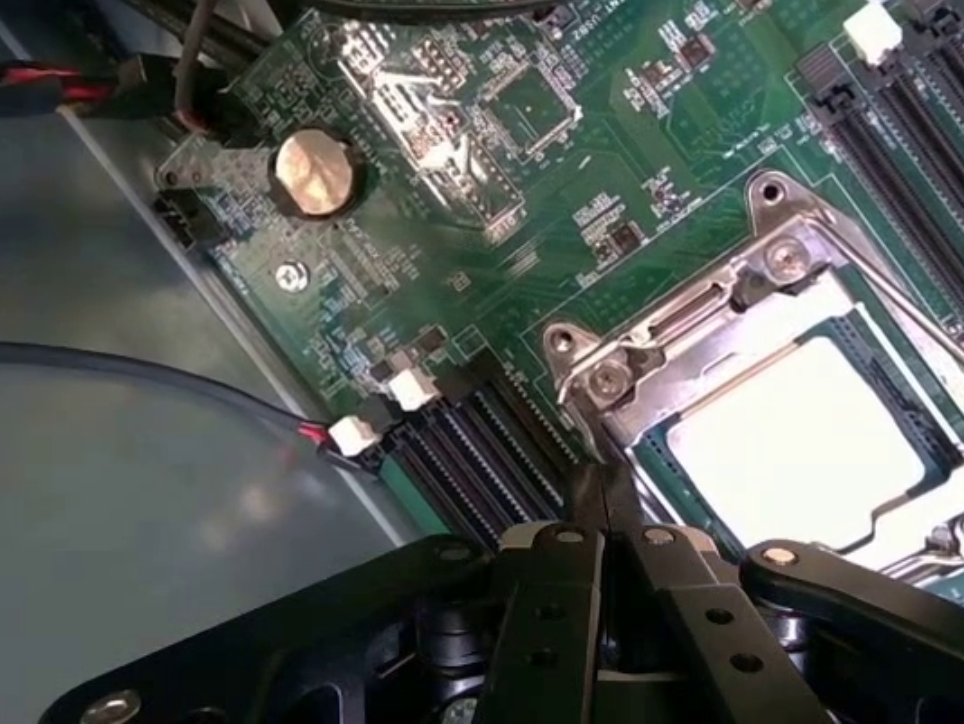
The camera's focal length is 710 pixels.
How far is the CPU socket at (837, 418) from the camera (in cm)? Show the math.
True span: about 6.0 cm
Endpoints: (707, 512), (940, 344)
Apparent span = sqrt((940 - 707)^2 + (512 - 344)^2) = 287 px
Distance from the camera = focal length * true span / apparent span = 710 * 6.0 / 287 = 14.8 cm
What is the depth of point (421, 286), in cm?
17.2
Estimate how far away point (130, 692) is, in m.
0.07
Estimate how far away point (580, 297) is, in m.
0.16
